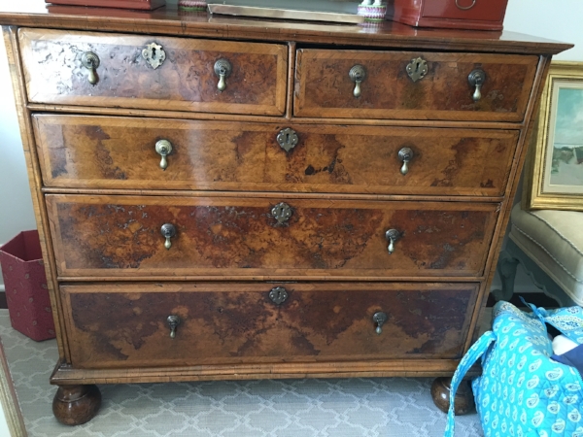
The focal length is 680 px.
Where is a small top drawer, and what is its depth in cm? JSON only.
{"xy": [154, 72], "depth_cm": 125.2}
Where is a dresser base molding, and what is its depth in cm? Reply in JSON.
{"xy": [260, 371], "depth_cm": 150.9}
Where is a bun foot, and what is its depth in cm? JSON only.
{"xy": [76, 404], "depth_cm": 149.5}
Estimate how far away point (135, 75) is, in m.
1.251
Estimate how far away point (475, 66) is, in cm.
130.8
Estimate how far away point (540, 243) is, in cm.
169.1
